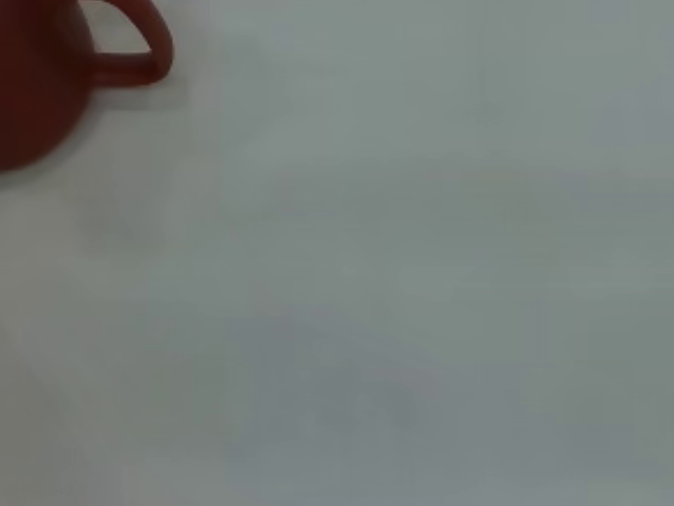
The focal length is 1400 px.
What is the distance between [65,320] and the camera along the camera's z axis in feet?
1.768

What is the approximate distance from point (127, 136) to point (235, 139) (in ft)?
0.145

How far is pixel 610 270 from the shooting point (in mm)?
533

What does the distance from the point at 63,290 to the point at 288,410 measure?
10.2cm

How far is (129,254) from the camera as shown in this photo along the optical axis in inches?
21.74

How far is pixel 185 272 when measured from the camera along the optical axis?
546 millimetres

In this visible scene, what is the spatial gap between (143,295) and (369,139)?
4.40 inches

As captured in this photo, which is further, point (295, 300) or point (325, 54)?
point (325, 54)

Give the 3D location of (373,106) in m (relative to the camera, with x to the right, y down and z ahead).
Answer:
(0.015, -0.061, 0.581)

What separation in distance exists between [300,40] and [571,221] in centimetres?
14.4

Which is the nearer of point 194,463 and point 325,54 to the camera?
point 194,463

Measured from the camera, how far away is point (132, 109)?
1.930ft

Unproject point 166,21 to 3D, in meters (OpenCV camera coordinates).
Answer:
(-0.073, -0.099, 0.611)

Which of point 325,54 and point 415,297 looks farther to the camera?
point 325,54

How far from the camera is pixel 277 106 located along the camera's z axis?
58.4cm

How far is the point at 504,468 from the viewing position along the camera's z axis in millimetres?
495

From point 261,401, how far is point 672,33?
23.8 centimetres

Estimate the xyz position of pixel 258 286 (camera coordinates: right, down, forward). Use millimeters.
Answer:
(-30, 13, 541)

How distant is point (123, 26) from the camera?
1.999 ft

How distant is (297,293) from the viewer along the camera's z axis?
0.538m
